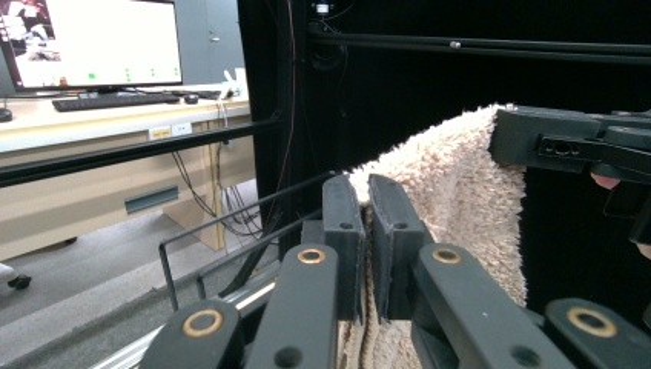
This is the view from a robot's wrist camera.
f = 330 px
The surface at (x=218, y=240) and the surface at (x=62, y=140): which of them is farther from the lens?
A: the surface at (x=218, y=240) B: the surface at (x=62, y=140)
A: the surface at (x=218, y=240)
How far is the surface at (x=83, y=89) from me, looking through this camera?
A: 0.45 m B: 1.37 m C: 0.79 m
B: 1.37 m
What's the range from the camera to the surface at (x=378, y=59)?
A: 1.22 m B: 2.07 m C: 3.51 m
A: 1.22 m
